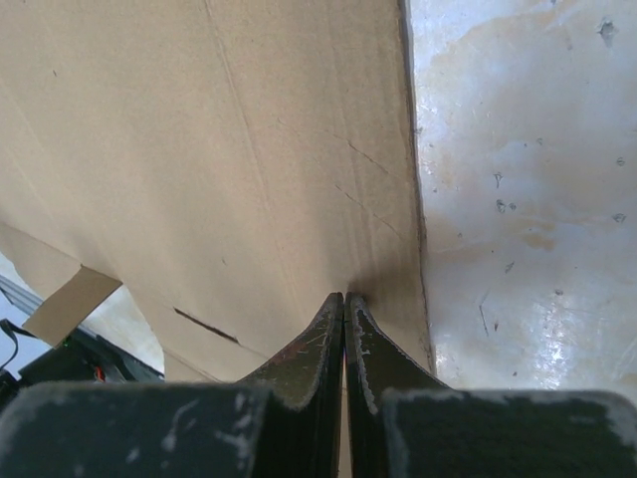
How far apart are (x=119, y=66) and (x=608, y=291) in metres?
0.179

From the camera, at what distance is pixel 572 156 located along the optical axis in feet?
0.274

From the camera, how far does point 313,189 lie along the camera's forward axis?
0.138 m

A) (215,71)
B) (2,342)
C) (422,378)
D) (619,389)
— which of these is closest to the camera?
(422,378)

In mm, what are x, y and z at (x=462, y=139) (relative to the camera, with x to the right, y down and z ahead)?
(33, -23, 97)

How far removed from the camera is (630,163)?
0.078m

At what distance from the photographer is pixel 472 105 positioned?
0.091 metres

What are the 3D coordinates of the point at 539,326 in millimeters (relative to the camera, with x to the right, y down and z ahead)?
(60, 24, 112)

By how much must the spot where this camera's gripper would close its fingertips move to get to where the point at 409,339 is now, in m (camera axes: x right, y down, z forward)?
(0.023, 0.014, 0.000)

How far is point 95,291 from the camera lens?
0.321 metres

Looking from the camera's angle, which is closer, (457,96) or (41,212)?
(457,96)

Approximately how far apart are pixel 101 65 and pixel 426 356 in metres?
0.168

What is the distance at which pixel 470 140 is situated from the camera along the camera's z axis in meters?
0.096

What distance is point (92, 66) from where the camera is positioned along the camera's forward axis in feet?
0.601

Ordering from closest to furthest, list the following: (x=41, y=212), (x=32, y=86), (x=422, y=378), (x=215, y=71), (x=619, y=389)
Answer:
1. (x=422, y=378)
2. (x=619, y=389)
3. (x=215, y=71)
4. (x=32, y=86)
5. (x=41, y=212)

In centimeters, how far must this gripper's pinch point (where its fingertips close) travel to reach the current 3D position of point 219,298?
10.0

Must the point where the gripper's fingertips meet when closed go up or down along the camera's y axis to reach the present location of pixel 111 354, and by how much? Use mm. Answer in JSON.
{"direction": "down", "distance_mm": 99}

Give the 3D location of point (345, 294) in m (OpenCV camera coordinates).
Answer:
(0.010, 0.020, 0.154)

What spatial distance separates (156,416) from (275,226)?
13.1cm

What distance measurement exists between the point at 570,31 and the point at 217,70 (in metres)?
0.100

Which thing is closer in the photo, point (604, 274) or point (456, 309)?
point (604, 274)

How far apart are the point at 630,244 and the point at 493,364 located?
0.061m

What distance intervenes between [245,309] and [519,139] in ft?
0.529

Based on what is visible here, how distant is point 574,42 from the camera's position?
73mm

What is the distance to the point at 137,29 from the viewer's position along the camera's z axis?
152 millimetres

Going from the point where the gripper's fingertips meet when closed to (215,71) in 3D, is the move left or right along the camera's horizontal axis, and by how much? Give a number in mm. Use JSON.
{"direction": "left", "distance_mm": 41}

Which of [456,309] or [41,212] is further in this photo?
[41,212]
